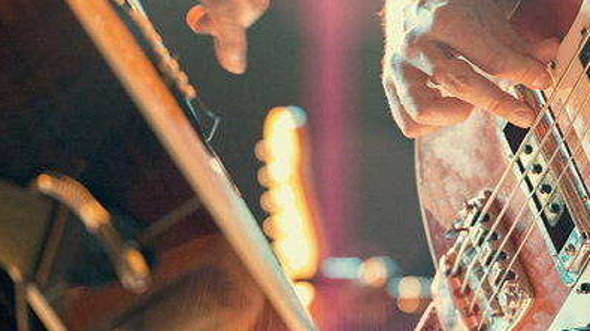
Range to the bass guitar pickup near 554,188, in centimetres?
=> ~58.4 cm.
Can you measure the spot at 405,66 to the bass guitar pickup near 554,188, in centimetres?
=> ~12.0 cm.
Say the depth of the spot at 550,100. Answer in centimetres.
=> ~58.5 cm.
